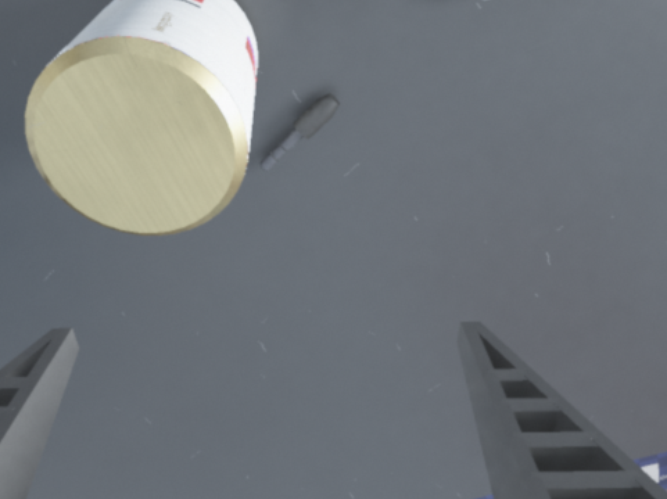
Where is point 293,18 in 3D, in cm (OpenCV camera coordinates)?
(-1.9, -11.1, 27.7)

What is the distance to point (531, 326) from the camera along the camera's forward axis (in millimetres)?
411

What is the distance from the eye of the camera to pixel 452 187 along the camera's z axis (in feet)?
1.115

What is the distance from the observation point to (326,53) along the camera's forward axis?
0.946 feet

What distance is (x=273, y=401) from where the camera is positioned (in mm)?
437

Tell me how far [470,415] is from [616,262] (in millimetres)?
163

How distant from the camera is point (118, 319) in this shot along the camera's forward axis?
1.245 ft

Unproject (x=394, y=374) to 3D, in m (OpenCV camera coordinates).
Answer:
(0.044, 0.091, 0.430)

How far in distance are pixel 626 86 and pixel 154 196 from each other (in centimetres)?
25.2

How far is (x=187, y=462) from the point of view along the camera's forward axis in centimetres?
47.3

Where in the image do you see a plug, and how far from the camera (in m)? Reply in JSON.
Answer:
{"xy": [304, 128], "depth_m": 0.298}

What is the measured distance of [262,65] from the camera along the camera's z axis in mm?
289

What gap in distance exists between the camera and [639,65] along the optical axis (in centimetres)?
30.5

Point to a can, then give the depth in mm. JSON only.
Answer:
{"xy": [149, 108], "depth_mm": 185}
